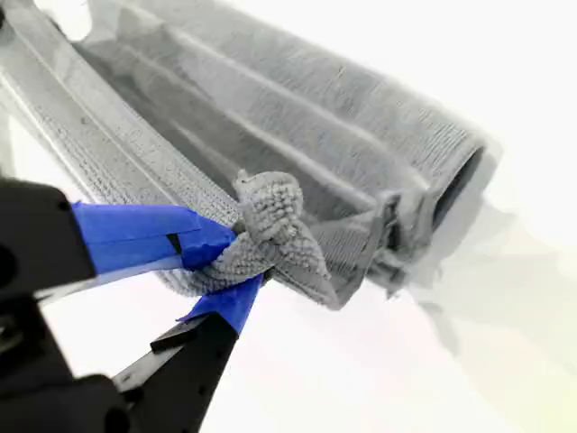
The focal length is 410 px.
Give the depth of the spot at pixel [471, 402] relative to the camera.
18.6 cm.

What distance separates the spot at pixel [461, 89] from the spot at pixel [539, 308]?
About 9.1 cm.

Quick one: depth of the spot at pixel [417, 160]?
Roughly 16.8 cm.

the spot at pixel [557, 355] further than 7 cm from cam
Yes.

